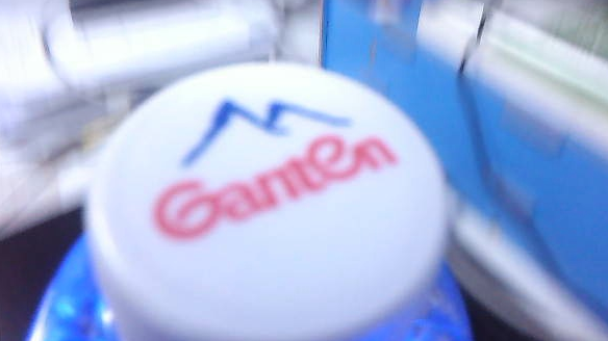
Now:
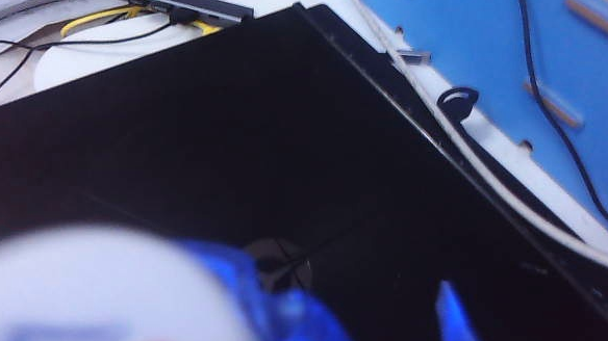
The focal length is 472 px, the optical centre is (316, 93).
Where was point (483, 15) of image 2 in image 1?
[446, 120]
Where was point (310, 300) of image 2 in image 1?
out of view
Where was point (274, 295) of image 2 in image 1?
out of view
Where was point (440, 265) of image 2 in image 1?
out of view
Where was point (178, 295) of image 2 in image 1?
out of view
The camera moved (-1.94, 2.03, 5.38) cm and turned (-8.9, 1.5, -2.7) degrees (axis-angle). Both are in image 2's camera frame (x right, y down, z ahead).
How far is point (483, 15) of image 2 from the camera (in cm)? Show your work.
Match in image 1: (446, 120)
Lens distortion: small
With the camera's turn undone = (446, 120) rotated by (8.9, -1.5, 2.7) degrees = (433, 52)
Parallax in x = 433 - 483 = -50 px
Pixels from centre = 433 - 316 = 117 px
Depth = (focal length * move right - pixels from centre * move ahead) / parallax = (472 * (-1.94) - 117 * 5.38) / (-50) = (-915.68 - 629.46) / (-50) = -1545.14 / (-50) = 30.9 cm
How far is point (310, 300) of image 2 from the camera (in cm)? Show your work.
Match in image 1: out of view, so can't triangulate
Depth ≈ 22.0 cm
